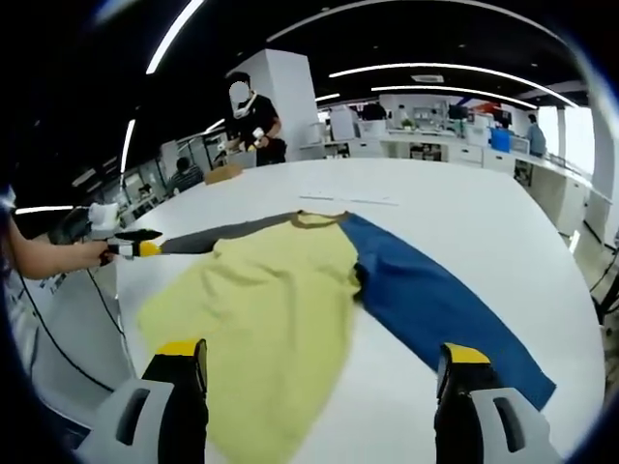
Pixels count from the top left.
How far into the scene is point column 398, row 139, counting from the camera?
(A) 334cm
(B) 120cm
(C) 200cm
(C) 200cm
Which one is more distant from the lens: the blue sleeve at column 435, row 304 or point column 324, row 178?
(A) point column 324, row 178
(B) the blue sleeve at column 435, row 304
(A) point column 324, row 178
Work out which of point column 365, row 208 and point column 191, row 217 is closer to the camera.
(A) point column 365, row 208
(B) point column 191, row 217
(A) point column 365, row 208
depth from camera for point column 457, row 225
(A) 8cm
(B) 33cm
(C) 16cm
(B) 33cm
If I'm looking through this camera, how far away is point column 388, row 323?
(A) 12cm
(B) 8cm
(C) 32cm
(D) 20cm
(D) 20cm
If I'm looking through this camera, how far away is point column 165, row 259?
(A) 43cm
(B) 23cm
(A) 43cm
